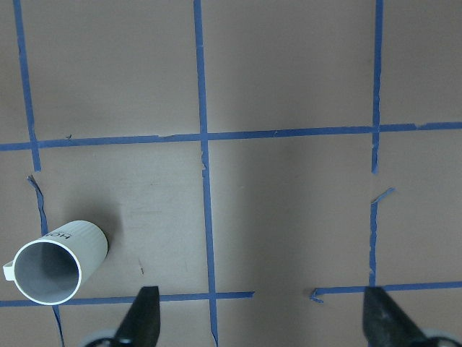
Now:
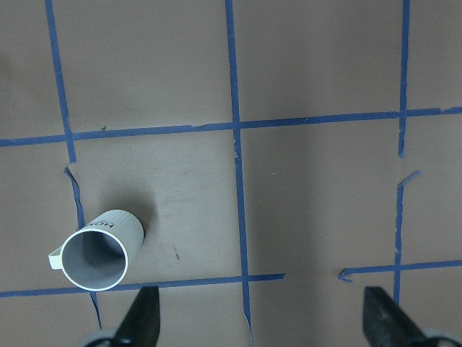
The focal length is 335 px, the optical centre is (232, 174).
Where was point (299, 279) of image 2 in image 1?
[268, 298]
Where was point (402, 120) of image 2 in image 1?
[375, 135]
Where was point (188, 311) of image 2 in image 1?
hidden
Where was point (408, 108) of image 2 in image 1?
[381, 122]
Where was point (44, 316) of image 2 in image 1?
[4, 329]
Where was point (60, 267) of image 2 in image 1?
[13, 278]
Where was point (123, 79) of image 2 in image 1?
[90, 87]
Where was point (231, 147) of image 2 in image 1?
[198, 159]
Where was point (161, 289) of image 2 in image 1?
[124, 304]
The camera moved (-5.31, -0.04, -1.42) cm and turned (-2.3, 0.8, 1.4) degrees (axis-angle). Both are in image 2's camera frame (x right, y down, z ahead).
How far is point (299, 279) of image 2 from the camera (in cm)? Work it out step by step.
Match in image 1: (268, 298)
Lens distortion: small
With the camera's turn undone = (268, 298) rotated by (2.3, -0.8, -1.4) degrees = (266, 282)
Shift in x = 266 - 299 = -33 px
Pixels from centre = 266 - 232 = 34 px
Depth = (focal length * move right - pixels from centre * move ahead) / shift = (335 * (-5.31) - 34 * (-1.42)) / (-33) = (-1778.85 - (-48.28)) / (-33) = -1730.57 / (-33) = 52.4 cm
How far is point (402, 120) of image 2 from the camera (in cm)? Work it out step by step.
Match in image 1: (375, 135)
Lens distortion: small
With the camera's turn undone = (375, 135) rotated by (2.3, -0.8, -1.4) degrees = (369, 118)
Shift in x = 369 - 402 = -33 px
Pixels from centre = 369 - 232 = 137 px
Depth = (focal length * move right - pixels from centre * move ahead) / shift = (335 * (-5.31) - 137 * (-1.42)) / (-33) = (-1778.85 - (-194.54)) / (-33) = -1584.31 / (-33) = 48.0 cm
